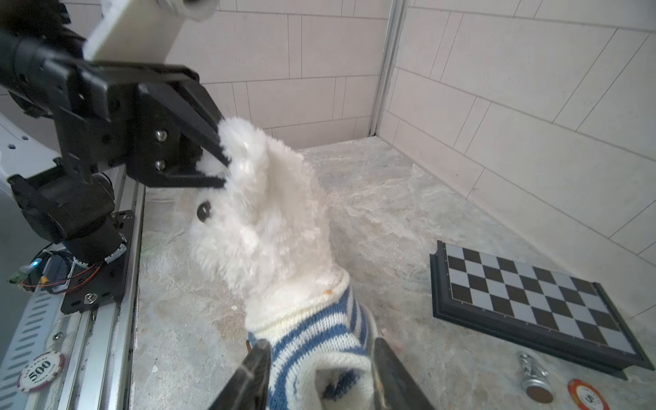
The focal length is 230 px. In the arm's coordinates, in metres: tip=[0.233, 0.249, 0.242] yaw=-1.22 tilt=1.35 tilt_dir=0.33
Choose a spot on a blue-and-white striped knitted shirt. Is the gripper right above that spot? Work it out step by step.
Blue-and-white striped knitted shirt: at (333, 330)
Where the gripper would land: below the image
Error right in the image ≈ 0.016 m
Error up in the image ≈ 0.029 m
Image right, in the arm's axes = (cos(yaw), sin(yaw)) = (cos(-1.22), sin(-1.22)) = (0.344, -0.939)
Image up, in the arm's axes = (-sin(yaw), cos(yaw)) = (0.939, 0.344)
Move = error right × image right + error up × image up = 0.016 × (0.344, -0.939) + 0.029 × (0.939, 0.344) = (0.033, -0.005) m
Goal = tip + move = (0.233, 0.249) + (0.033, -0.005) = (0.266, 0.244) m
Distance to move = √(0.033² + (-0.005)²) = 0.033 m
Lined up (within 0.02 m)? 0.033 ≥ 0.02, so no
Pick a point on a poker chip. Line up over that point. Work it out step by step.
Poker chip: at (586, 396)
Where the gripper would land: below the image
Error right in the image ≈ 0.366 m
Error up in the image ≈ 0.048 m
Image right, in the arm's axes = (cos(yaw), sin(yaw)) = (cos(-1.22), sin(-1.22)) = (0.344, -0.939)
Image up, in the arm's axes = (-sin(yaw), cos(yaw)) = (0.939, 0.344)
Move = error right × image right + error up × image up = 0.366 × (0.344, -0.939) + 0.048 × (0.939, 0.344) = (0.171, -0.327) m
Goal = tip + move = (0.233, 0.249) + (0.171, -0.327) = (0.404, -0.078) m
Distance to move = √(0.171² + (-0.327)²) = 0.369 m
Lined up before the move (within 0.02 m)? 0.369 ≥ 0.02, so no
